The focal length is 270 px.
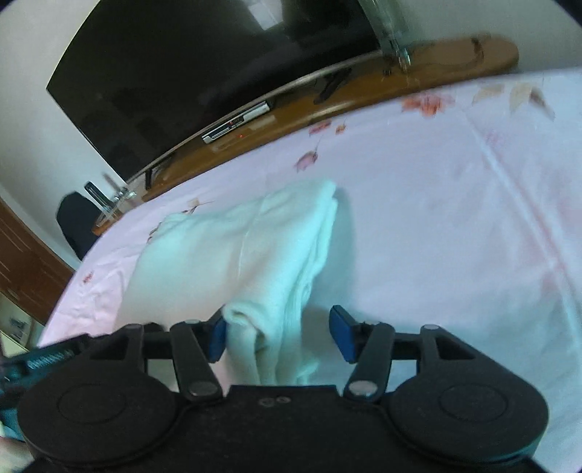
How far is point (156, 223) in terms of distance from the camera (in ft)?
1.343

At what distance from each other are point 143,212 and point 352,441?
0.557 meters

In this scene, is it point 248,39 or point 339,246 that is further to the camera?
point 248,39

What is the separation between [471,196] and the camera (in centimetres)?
15.7

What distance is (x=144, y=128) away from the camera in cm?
87.3

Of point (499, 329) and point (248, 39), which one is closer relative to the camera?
point (499, 329)

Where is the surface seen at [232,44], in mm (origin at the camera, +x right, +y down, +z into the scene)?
(-156, -589, 613)

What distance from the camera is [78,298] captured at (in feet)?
1.353

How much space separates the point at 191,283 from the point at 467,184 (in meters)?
0.213

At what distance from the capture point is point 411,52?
0.645 m

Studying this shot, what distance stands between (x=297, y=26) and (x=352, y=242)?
2.286ft

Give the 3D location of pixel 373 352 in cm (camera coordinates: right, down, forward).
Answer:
(2.6, 3.2, 7.4)

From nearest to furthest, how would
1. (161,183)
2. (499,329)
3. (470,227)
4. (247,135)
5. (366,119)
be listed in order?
1. (499,329)
2. (470,227)
3. (366,119)
4. (247,135)
5. (161,183)

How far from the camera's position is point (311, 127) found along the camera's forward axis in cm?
35.8

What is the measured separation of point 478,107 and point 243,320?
31.4 centimetres

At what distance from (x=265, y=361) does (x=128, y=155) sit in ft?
3.884

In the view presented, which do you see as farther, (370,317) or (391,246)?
(391,246)

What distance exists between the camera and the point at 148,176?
1.041 m

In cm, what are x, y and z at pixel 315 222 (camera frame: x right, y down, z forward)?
(1.9, -1.6, 17.4)

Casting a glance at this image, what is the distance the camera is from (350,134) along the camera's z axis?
0.969ft

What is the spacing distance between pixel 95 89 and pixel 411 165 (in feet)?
3.715

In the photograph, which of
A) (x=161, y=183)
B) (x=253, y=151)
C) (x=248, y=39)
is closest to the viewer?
(x=253, y=151)

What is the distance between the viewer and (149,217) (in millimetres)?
452
